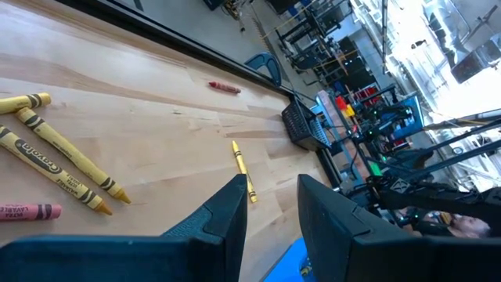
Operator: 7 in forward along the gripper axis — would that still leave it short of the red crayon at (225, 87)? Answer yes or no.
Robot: yes
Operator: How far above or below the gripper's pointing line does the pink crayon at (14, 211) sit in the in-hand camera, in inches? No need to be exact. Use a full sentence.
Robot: In the wrist view, the vertical jog that puts the tool tip in line with the pink crayon at (14, 211) is 1 in down.
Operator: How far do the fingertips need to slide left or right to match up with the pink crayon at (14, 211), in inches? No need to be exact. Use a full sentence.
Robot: The TCP must translate sideways to align with the pink crayon at (14, 211), by 5 in left.
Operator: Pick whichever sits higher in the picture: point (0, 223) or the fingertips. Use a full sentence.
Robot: The fingertips are higher in the picture.
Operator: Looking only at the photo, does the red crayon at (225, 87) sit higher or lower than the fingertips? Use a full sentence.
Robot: The red crayon at (225, 87) is higher in the photo.
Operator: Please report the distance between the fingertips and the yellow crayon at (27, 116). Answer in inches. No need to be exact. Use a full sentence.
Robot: The straight-line distance between the gripper tips and the yellow crayon at (27, 116) is 7 in.
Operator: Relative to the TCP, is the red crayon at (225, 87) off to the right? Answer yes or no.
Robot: no
